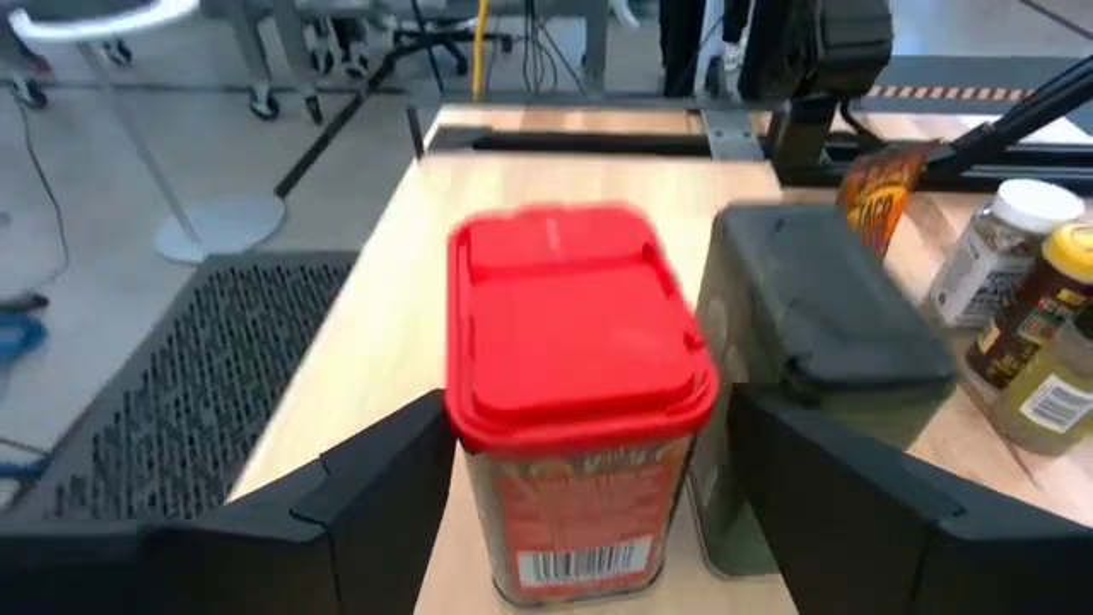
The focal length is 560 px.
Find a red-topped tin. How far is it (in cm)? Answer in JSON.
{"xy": [583, 376], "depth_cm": 9.7}
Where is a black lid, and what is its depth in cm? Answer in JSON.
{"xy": [856, 339], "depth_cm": 9.9}
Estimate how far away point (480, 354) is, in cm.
10.2
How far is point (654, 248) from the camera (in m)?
0.120
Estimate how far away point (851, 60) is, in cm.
45.4
